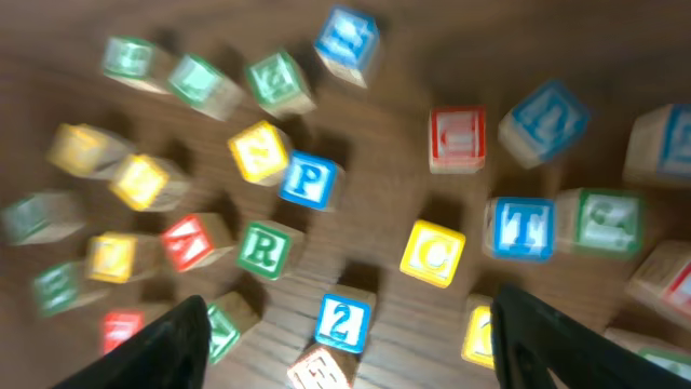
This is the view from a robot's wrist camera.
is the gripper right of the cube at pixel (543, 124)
no
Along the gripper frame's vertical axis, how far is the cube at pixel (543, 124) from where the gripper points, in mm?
Up: 26 mm.
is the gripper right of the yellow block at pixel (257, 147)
yes
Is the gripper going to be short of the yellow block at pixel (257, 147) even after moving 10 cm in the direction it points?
yes
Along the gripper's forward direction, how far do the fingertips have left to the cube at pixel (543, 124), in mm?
Approximately 119 mm.
